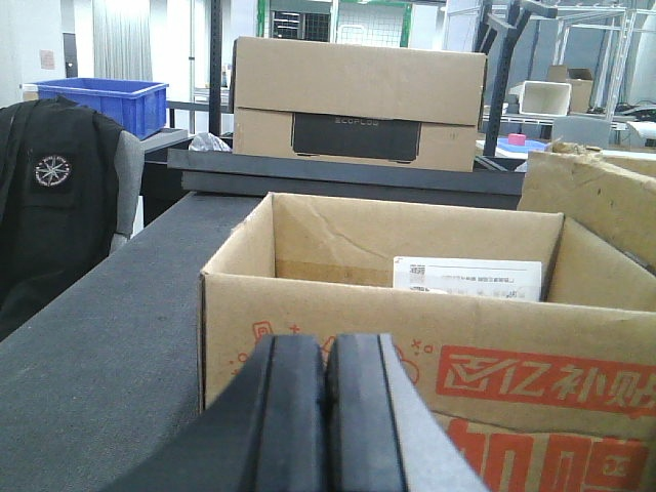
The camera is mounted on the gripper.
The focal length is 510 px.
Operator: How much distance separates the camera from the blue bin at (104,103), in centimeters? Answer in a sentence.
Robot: The blue bin at (104,103) sits 156.4 cm from the camera.
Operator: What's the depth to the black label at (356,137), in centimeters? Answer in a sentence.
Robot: The depth of the black label at (356,137) is 98.8 cm.
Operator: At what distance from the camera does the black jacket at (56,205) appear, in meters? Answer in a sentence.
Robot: From the viewpoint of this photo, the black jacket at (56,205) is 1.085 m away.
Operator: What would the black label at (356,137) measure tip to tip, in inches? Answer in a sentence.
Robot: The length of the black label at (356,137) is about 9.6 in.
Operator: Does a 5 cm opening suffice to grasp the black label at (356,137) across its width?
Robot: No.
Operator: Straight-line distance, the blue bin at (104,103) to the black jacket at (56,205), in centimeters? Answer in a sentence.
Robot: The distance separating the blue bin at (104,103) and the black jacket at (56,205) is roughly 59.1 cm.
